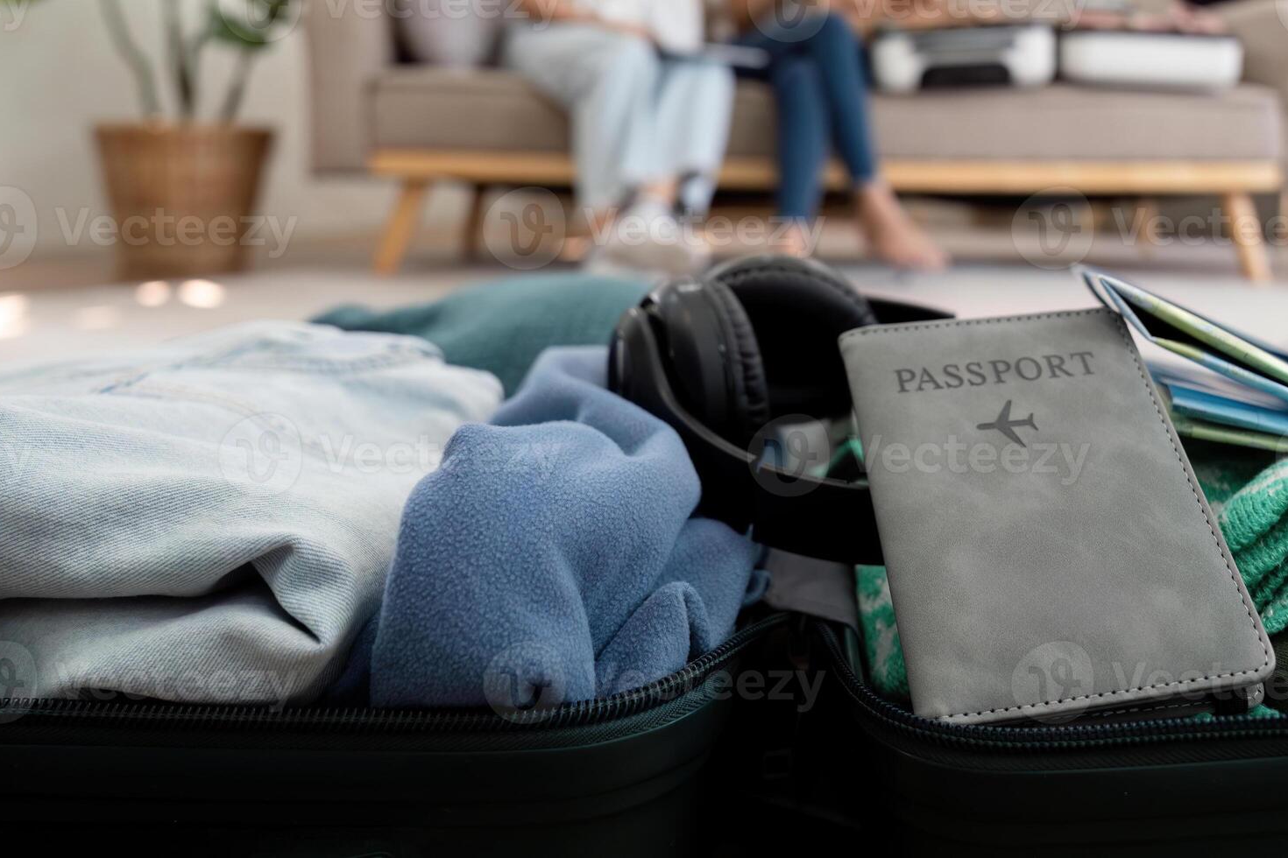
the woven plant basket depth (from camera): 234 cm.
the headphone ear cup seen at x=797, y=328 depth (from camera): 66 cm.
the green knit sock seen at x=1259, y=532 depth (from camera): 53 cm.
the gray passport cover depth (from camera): 52 cm.
